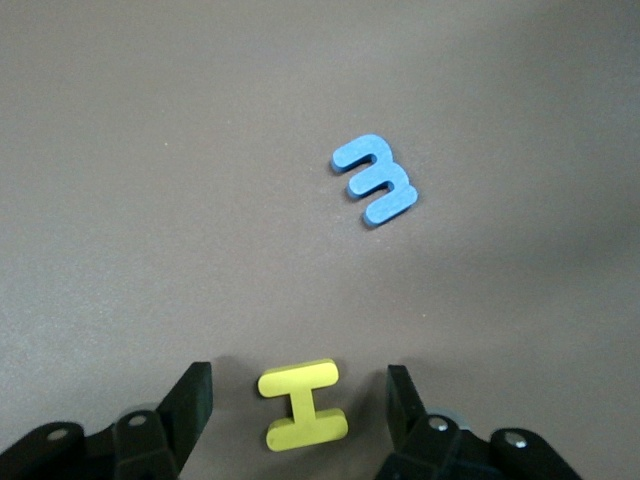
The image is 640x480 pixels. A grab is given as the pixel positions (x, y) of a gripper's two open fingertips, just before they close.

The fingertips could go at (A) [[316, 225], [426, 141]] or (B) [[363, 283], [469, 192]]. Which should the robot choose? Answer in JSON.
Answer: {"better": "A", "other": "misses"}

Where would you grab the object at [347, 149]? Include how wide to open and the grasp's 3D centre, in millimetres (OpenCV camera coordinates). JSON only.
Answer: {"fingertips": [[337, 111], [414, 250]], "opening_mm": 71, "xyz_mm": [23, -28, 169]}

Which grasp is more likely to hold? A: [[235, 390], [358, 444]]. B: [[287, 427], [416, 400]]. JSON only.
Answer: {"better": "A", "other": "finger_hits_object"}

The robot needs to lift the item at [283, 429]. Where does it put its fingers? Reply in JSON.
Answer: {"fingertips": [[237, 413], [368, 389]]}

